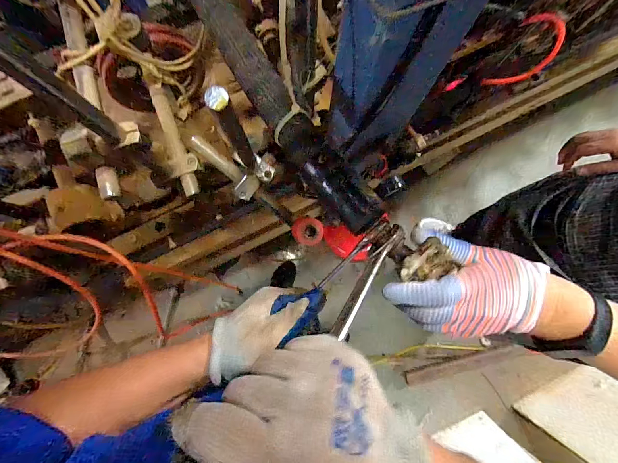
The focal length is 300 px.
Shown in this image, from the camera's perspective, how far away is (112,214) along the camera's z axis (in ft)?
2.07

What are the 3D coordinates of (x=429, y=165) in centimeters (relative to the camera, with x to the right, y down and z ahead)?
(56.4, -31.0, 138.8)

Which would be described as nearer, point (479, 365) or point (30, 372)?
point (30, 372)

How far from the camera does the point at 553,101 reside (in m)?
1.25

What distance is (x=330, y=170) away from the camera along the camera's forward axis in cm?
54.3

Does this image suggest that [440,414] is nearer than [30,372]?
No

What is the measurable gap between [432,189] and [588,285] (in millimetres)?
991

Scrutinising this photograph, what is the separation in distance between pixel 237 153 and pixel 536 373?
4.809 feet

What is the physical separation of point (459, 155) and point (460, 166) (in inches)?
1.88

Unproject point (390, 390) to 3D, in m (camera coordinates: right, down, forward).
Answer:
(0.352, 0.688, 1.285)

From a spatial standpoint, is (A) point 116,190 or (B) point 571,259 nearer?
(A) point 116,190

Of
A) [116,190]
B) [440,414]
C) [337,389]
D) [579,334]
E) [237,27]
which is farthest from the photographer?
[440,414]

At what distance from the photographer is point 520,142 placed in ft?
4.40

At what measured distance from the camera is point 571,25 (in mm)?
751

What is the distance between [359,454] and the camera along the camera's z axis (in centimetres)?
14.1

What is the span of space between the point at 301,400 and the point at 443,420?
1.46 meters

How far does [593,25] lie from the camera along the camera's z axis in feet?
2.61

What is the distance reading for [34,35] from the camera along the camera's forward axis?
1.793 feet

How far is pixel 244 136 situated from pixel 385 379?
48.09 inches

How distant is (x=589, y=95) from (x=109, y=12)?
5.827 ft

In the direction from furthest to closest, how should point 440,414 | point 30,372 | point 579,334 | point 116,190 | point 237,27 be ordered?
point 440,414, point 30,372, point 237,27, point 116,190, point 579,334

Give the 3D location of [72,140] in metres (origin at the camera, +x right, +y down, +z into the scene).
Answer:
(-0.279, -0.107, 0.348)

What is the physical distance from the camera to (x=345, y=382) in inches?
6.34
